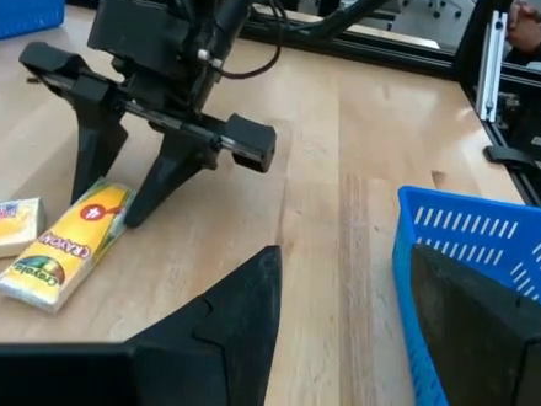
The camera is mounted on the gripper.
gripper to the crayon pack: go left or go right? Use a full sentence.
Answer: In the photo, the crayon pack is found to the left of the gripper.
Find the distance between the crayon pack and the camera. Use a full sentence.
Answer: The crayon pack sits 22.9 centimeters from the camera.
